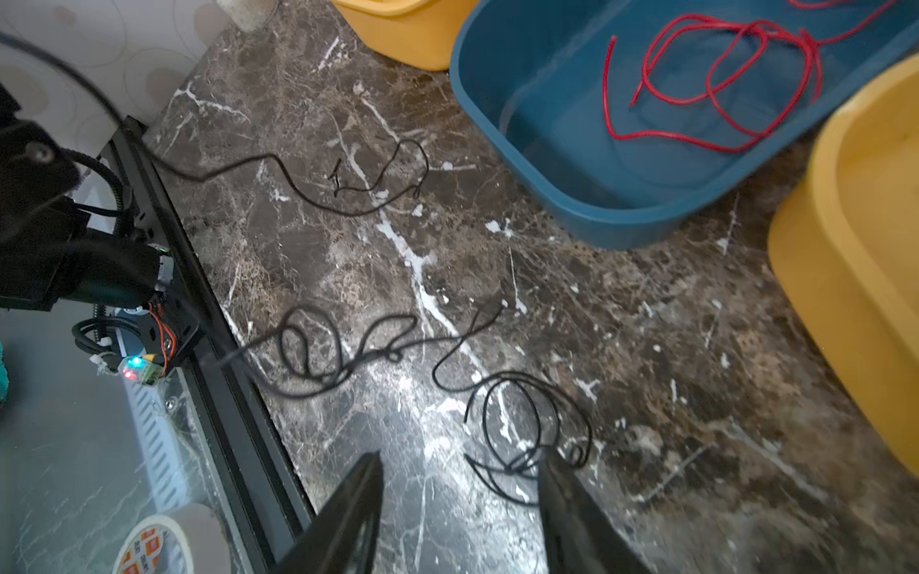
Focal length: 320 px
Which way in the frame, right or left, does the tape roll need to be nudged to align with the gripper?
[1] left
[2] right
[2] right
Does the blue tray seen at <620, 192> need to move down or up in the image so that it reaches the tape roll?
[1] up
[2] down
[2] down
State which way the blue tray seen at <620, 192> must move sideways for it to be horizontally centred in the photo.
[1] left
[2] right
[1] left
